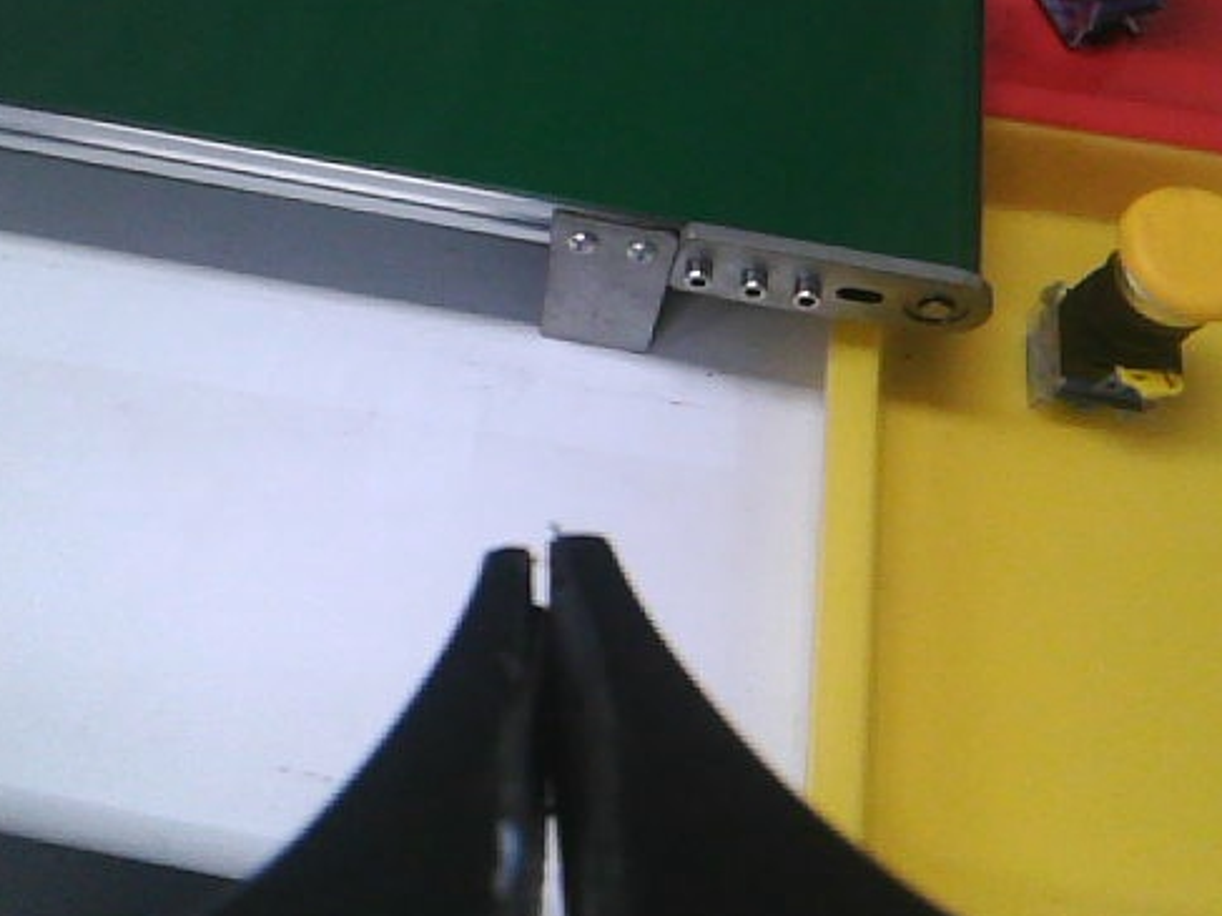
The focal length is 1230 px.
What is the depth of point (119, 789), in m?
0.310
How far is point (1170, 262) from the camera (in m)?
0.311
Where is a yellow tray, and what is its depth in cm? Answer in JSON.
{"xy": [1082, 713], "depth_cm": 33.0}
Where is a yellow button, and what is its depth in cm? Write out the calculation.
Pixel: (1193, 254)
Endpoints: (1183, 190), (1206, 318)
Size in the image = √((1206 − 1183)² + (318 − 190)²) = 130 px
Real size ≈ 3.5 cm
Distance from the camera = focal length × real size / size in the image = 1230 × 3.5 / 130 = 33.1 cm
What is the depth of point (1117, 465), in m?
0.364
